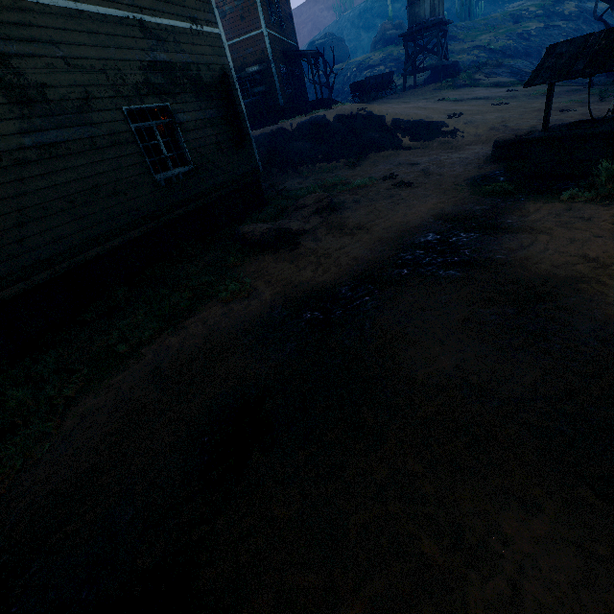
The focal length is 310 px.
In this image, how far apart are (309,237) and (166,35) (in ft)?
20.6

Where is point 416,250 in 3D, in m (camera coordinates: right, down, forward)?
(1.84, -0.94, 5.14)

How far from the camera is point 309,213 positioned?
8070 millimetres

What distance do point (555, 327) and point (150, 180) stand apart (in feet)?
26.8

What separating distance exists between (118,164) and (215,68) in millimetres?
4873

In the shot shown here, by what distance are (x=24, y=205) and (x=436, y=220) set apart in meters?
7.44

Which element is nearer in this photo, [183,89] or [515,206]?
[515,206]

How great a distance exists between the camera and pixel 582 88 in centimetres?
1561

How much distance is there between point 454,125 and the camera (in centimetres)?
1305

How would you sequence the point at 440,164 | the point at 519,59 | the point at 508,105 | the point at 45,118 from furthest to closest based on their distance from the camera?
the point at 519,59 > the point at 508,105 > the point at 440,164 > the point at 45,118

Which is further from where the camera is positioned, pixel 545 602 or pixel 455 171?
pixel 455 171

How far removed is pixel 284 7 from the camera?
2234 centimetres

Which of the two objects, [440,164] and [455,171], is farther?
[440,164]

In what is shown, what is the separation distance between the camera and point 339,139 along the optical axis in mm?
15070

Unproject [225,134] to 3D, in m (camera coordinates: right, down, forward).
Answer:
(-2.53, -5.37, 9.57)

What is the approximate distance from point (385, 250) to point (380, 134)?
37.8 feet

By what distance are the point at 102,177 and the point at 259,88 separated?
53.9 ft

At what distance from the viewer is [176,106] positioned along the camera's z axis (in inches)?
311

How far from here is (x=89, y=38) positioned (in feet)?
19.9

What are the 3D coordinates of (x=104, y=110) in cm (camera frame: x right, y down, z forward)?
(-420, -406, 636)

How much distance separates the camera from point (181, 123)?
8.09 m

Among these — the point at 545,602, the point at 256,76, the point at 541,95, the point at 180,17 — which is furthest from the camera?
the point at 256,76

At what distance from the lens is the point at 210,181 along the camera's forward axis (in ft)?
29.7
